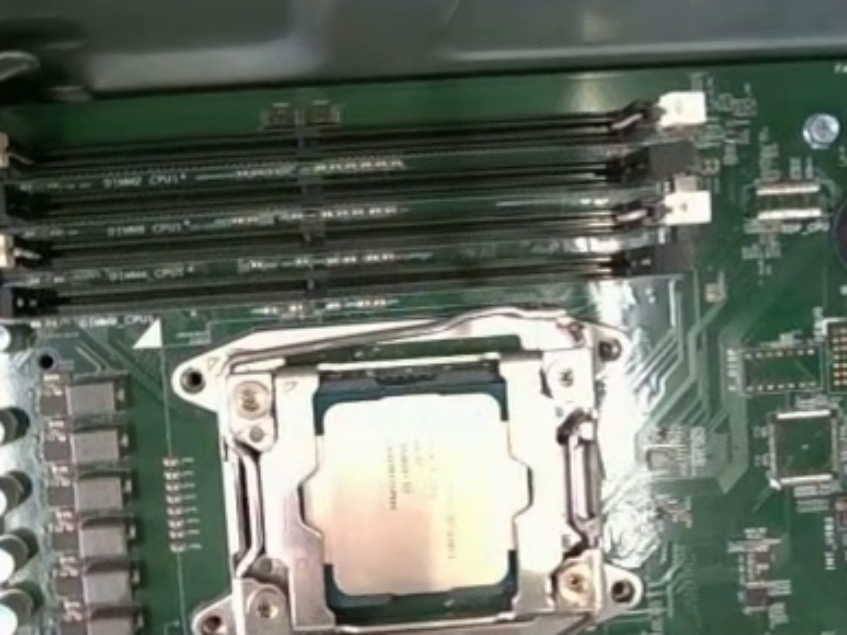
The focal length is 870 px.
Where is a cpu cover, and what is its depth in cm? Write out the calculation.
Position in the image: (263, 489)
Endpoints: (226, 505), (600, 469)
Size in the image = sqrt((600 - 226)^2 + (505 - 469)^2) = 376 px
Physical size ≈ 8.3 cm
Depth = focal length * physical size / size in the image = 870 * 8.3 / 376 = 19.2 cm
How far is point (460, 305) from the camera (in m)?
0.19
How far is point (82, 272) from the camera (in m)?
0.19
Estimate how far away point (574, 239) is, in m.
0.19
